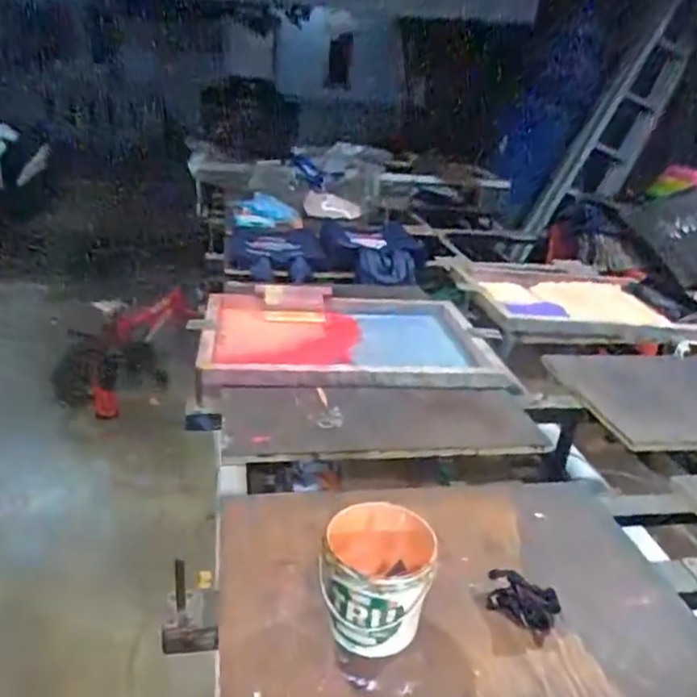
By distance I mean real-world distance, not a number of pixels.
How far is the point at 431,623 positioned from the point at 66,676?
1.741 meters

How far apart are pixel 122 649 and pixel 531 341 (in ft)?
5.259

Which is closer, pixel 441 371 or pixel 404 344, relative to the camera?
pixel 441 371

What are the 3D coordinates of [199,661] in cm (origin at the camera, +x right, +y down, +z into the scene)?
(-46.3, 97.3, 195.6)

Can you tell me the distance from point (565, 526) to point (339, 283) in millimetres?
1235

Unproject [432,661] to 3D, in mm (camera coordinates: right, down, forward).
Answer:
(99, 370, 741)

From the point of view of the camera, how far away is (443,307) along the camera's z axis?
180.4 cm

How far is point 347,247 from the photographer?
2.279 metres

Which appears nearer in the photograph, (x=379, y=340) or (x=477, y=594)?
(x=477, y=594)

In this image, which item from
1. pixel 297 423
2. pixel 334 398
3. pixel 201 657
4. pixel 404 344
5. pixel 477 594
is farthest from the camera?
pixel 201 657

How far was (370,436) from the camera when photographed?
126.4 centimetres

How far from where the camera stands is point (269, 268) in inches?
87.03

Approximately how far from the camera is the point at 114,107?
2570mm

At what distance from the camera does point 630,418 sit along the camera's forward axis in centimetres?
159.5

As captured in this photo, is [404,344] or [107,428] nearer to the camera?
[404,344]

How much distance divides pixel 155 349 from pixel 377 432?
5.794 ft

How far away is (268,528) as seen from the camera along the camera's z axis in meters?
0.911

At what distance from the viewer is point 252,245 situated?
90.25 inches

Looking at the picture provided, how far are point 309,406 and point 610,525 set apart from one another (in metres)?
0.595

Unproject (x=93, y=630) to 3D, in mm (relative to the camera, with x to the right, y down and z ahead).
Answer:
(-832, 921, 2053)

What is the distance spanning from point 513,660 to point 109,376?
2407 mm

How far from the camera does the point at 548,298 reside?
80.74 inches

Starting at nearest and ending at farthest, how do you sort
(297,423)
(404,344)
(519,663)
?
(519,663) → (297,423) → (404,344)
